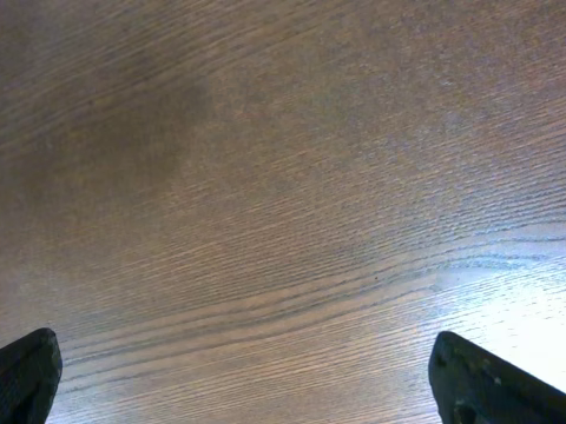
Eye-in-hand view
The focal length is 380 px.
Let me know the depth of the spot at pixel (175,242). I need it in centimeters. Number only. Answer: 24.6
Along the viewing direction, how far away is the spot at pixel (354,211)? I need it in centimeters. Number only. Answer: 23.7
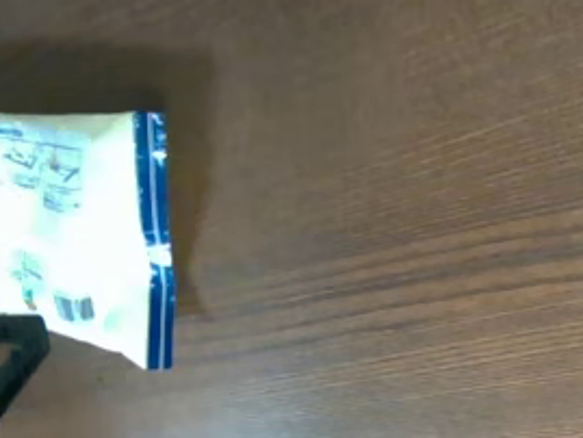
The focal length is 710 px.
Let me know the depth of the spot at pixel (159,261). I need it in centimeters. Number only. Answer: 37.8
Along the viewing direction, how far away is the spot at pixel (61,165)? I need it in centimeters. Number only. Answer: 37.9
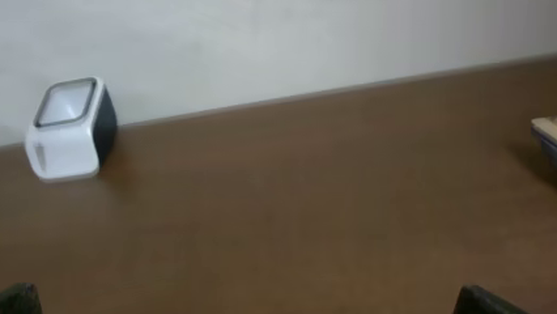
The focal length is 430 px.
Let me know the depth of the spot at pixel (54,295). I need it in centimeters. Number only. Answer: 34.8
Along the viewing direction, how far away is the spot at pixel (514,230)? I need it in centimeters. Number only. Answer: 34.0
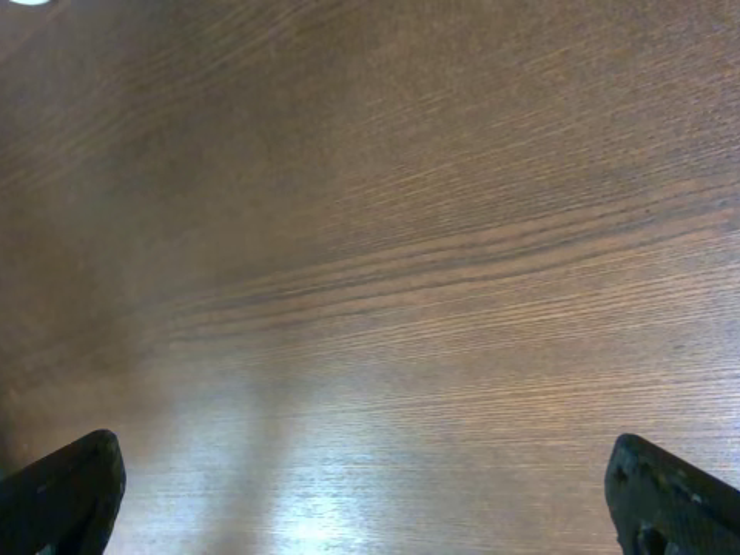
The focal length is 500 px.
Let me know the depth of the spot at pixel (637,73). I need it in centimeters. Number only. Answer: 23.4
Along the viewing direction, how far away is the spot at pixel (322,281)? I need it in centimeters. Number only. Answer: 33.2
